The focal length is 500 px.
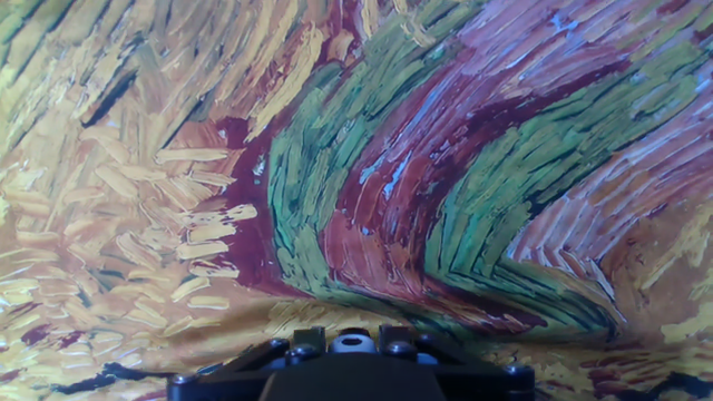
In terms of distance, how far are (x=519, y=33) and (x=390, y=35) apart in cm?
10.2

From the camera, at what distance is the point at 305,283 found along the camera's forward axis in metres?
0.411

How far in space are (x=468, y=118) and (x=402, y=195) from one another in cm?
8.1

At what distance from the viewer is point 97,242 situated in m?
0.413

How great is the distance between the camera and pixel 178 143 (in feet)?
1.337

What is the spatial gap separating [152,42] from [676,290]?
1.527ft

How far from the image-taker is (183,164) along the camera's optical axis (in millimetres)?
408

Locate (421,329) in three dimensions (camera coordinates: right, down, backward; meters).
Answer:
(0.049, 0.105, -0.397)

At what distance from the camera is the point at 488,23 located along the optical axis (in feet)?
1.312

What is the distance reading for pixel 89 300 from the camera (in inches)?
16.35

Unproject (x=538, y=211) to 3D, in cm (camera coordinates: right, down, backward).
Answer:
(14.4, 1.2, -40.7)

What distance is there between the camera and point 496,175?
40.6 cm

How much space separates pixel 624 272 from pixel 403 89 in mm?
231

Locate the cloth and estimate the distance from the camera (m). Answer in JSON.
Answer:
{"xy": [358, 167], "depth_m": 0.408}

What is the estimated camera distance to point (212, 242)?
1.348 feet
